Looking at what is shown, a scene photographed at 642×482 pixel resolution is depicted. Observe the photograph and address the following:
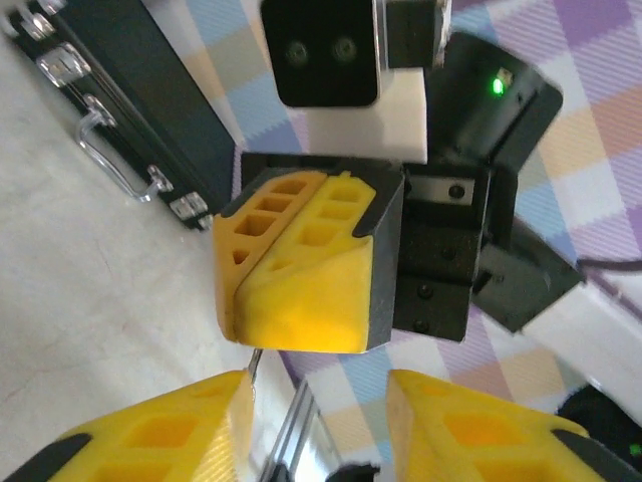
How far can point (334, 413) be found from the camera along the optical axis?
0.750 m

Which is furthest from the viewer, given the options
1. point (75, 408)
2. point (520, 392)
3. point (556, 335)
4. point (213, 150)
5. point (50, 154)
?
point (520, 392)

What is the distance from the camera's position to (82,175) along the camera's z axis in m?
0.388

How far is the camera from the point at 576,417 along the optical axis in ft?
1.126

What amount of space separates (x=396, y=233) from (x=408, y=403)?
0.205 ft

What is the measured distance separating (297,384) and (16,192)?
21.78 inches

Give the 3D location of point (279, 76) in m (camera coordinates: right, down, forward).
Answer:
(-0.013, -0.062, 0.146)

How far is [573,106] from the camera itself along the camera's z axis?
606mm

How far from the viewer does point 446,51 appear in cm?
20.1

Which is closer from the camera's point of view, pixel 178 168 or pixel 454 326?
pixel 454 326

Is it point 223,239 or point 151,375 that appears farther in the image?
point 151,375

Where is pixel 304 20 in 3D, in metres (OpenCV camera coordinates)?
(-0.004, -0.075, 0.132)

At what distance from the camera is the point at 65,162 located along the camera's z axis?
37.2 centimetres

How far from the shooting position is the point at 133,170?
0.464 metres

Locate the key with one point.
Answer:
(255,364)

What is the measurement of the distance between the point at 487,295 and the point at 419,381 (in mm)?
167

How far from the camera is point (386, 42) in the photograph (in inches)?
5.22

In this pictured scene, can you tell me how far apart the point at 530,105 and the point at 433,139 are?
0.051 m
